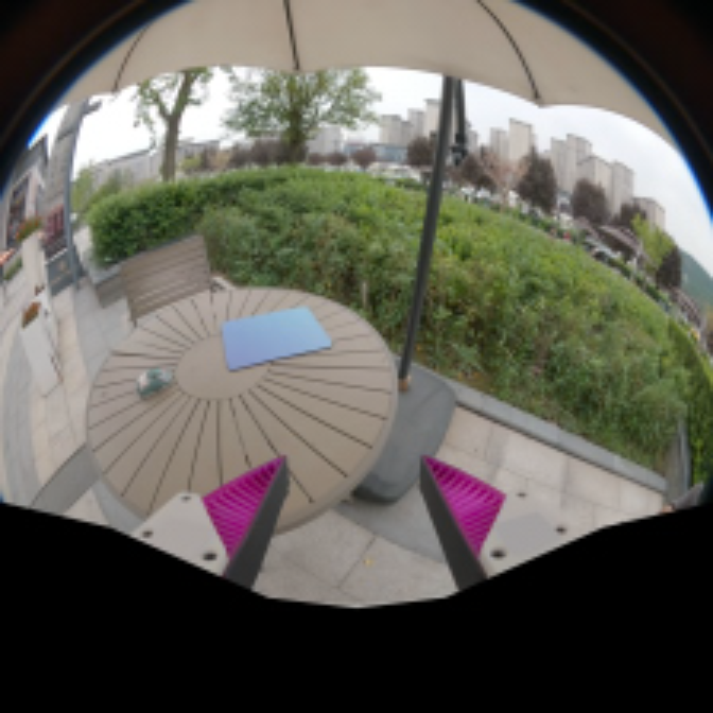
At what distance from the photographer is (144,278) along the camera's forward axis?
3.285 ft

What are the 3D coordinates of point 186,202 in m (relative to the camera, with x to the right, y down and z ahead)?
(-2.286, -2.054, 2.764)

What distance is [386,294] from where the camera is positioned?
1.914 metres

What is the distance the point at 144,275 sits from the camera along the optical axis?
0.998 metres

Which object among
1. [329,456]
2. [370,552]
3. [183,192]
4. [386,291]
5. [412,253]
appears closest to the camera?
[329,456]

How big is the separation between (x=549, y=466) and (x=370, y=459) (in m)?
1.490

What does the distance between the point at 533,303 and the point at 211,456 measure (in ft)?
5.743

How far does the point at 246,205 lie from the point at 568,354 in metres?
3.388

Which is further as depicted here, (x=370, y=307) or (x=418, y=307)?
(x=370, y=307)

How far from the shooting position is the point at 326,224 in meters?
2.137

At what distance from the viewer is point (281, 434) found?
0.471m

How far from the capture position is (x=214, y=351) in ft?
2.063

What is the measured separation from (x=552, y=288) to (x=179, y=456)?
73.73 inches

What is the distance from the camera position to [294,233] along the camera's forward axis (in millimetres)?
2310

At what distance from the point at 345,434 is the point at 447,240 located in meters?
1.596

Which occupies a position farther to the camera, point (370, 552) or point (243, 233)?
point (243, 233)

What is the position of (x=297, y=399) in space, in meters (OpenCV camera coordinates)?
(-0.118, 0.087, 0.541)

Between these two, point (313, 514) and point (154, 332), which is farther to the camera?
point (154, 332)

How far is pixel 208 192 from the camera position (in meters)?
2.982

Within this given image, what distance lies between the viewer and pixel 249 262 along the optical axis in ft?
8.170

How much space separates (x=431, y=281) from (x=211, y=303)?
4.396 feet

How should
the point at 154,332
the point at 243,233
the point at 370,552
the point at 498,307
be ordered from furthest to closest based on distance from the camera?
the point at 243,233 → the point at 498,307 → the point at 370,552 → the point at 154,332

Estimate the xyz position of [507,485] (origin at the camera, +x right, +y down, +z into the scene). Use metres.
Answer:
(0.802, 0.691, 1.202)
